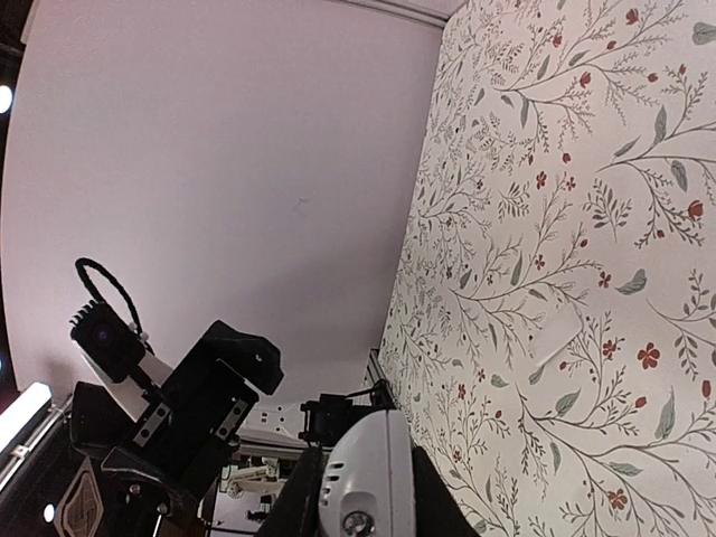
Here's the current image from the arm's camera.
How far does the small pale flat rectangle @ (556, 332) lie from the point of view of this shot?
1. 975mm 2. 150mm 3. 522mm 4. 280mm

4.

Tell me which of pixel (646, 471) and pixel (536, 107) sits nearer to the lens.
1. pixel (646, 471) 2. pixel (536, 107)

1.

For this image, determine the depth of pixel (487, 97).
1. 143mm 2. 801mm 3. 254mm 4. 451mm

4.

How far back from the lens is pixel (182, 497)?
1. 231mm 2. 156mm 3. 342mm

2.

